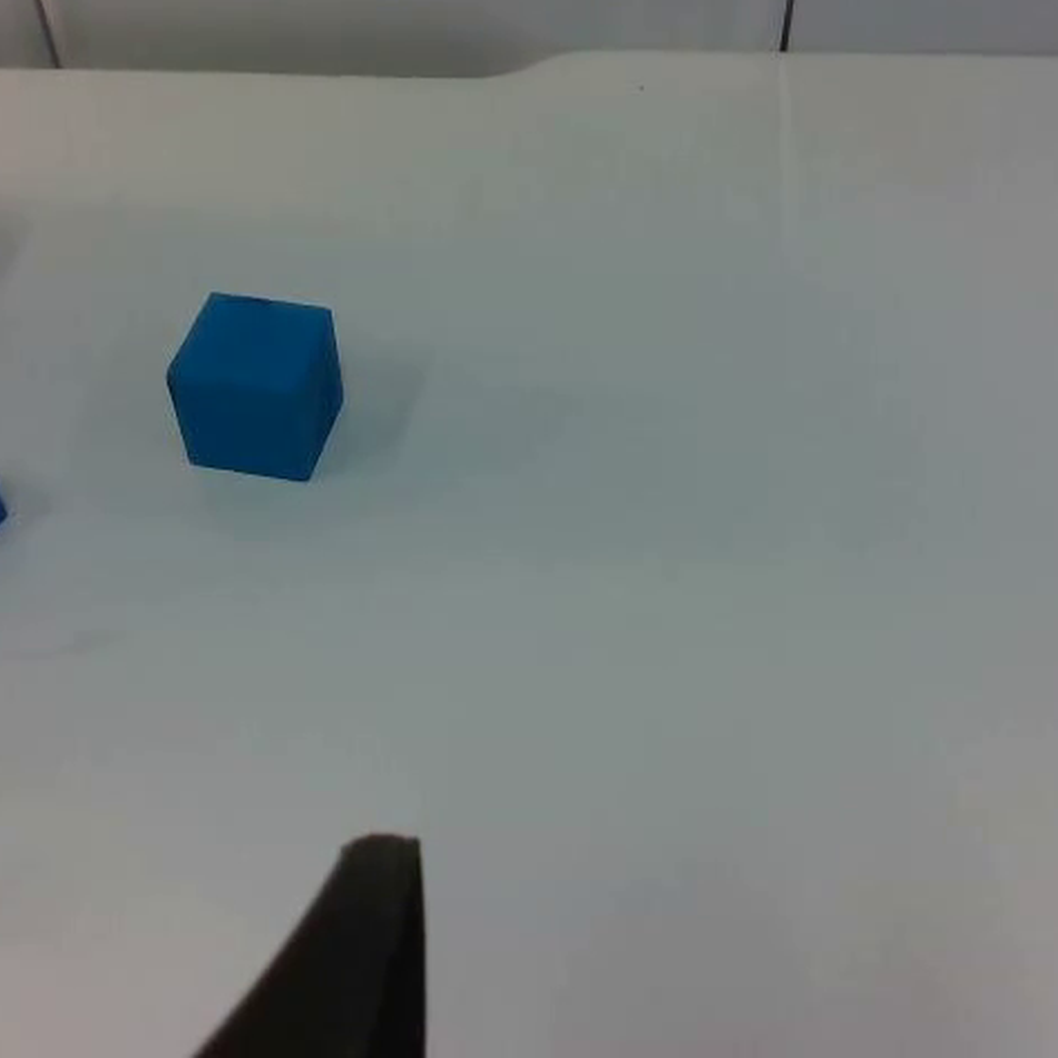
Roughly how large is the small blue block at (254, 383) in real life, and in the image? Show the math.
True size ≈ 6.5 cm
Endpoints: (242, 470), (267, 302)
Size in the image = √((267 - 242)² + (470 - 302)²) = 170 px
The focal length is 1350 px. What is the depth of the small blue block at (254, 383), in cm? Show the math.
Distance = focal length × true size / size in the image = 1350 × 6.5 / 170 = 51.6 cm
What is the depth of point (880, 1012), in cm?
39.0
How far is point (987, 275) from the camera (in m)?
0.600
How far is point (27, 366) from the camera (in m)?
0.581
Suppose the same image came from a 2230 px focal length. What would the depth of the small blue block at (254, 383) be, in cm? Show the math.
Distance = focal length × true size / size in the image = 2230 × 6.5 / 170 = 85.3 cm
